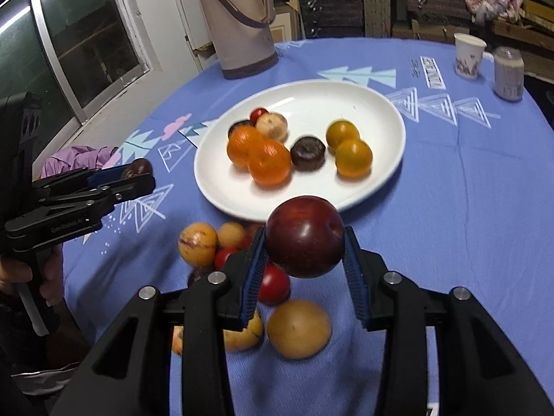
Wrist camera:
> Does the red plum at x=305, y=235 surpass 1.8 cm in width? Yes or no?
Yes.
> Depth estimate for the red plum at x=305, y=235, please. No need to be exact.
0.10 m.
